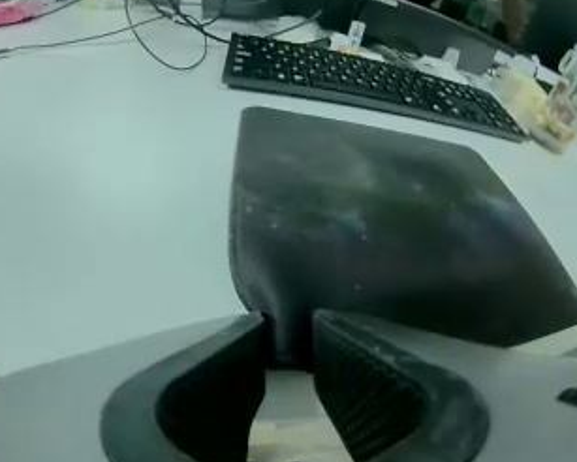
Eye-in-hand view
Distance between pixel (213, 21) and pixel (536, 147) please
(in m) Approx. 0.572 m.
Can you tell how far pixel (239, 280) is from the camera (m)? Approx. 0.135 m.
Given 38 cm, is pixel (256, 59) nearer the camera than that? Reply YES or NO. YES.
